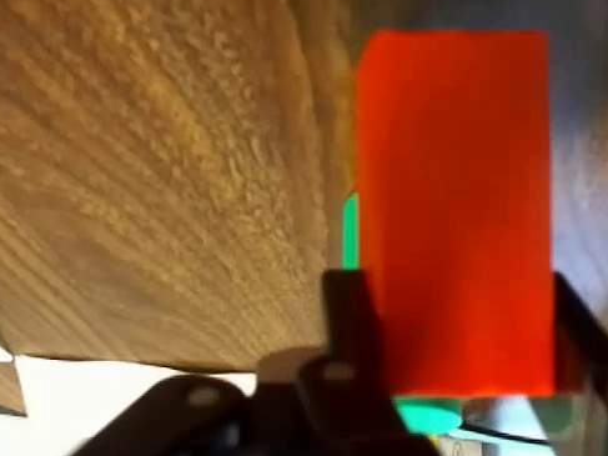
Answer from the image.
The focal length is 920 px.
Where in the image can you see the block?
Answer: (457, 193)
